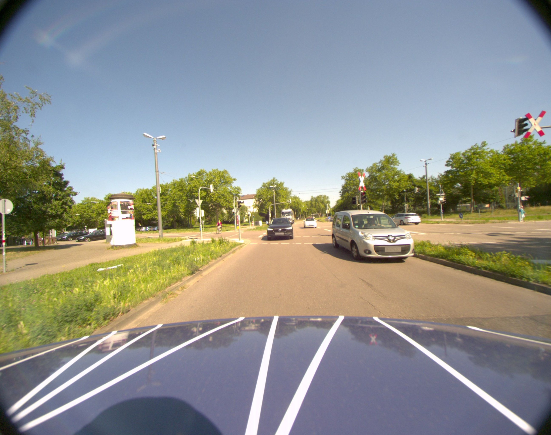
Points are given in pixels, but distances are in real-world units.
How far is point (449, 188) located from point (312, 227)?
41.7m

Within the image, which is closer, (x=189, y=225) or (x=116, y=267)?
(x=116, y=267)

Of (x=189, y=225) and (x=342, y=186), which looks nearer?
(x=342, y=186)

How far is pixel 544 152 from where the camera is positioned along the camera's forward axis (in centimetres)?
3260

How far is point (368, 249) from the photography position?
7143 mm

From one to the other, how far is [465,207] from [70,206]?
69343 millimetres

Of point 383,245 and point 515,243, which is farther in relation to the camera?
point 515,243

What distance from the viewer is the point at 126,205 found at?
14.9m

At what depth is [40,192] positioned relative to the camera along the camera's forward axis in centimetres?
1566

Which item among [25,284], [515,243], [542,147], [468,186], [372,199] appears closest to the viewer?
[25,284]

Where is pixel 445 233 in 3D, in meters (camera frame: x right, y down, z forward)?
(11.49, 0.92, 13.18)

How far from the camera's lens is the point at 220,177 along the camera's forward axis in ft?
163

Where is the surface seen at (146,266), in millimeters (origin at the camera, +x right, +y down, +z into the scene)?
(-4996, 1793, 7448)

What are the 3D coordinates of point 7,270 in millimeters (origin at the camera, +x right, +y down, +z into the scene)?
(-12565, 2351, 9045)

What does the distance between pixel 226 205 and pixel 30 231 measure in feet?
118

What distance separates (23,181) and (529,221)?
4162cm

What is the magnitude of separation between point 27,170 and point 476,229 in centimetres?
3391

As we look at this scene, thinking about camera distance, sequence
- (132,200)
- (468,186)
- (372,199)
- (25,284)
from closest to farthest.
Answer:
(25,284) → (132,200) → (468,186) → (372,199)

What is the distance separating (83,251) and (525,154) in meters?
63.0

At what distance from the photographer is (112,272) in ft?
21.8

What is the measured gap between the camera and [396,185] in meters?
41.5

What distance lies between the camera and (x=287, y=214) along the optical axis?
1851 inches

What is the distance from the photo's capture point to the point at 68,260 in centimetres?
1104
